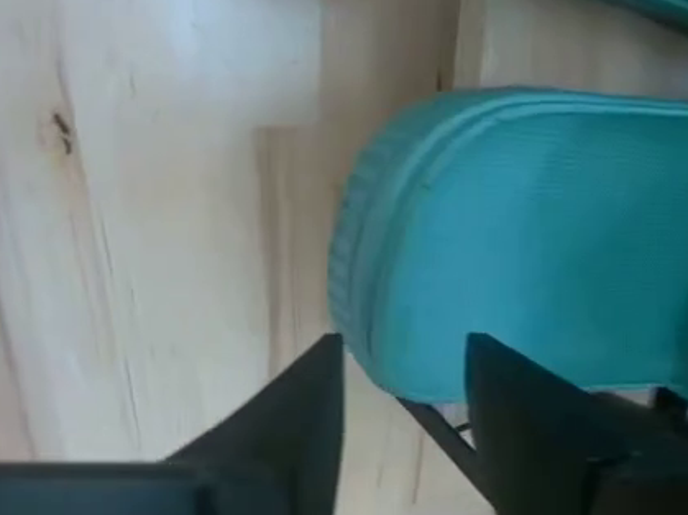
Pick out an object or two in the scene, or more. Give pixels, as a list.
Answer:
- thin shelf bar (439, 433)

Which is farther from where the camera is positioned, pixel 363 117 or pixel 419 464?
pixel 419 464

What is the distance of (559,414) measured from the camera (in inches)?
2.76

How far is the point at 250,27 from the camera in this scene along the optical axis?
153 millimetres

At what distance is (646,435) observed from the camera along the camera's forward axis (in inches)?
2.52

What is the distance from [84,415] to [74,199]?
0.07 m

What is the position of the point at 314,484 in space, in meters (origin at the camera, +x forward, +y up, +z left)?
(0.069, -0.030, 0.004)

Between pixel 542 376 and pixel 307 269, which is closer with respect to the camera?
pixel 542 376

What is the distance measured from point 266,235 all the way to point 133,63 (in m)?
0.06

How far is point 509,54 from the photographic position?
14.1 cm

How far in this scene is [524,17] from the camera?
0.14 m

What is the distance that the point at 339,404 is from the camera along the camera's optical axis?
0.285 ft

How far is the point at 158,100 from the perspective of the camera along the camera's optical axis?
149 millimetres

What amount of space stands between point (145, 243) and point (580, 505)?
5.39 inches

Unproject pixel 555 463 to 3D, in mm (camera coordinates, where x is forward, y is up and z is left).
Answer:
(66, -26, -27)

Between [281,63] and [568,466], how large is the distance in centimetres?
13.6

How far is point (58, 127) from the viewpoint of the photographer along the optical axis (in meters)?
0.14

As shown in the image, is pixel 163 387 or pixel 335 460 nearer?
pixel 335 460
